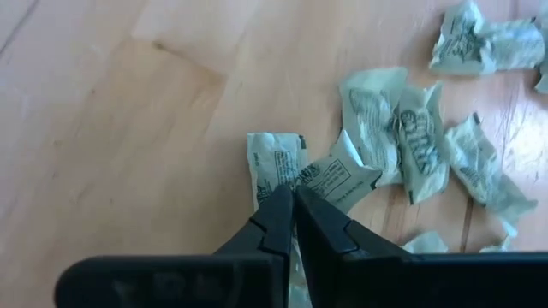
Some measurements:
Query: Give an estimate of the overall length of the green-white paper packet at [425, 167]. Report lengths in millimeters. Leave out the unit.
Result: 52
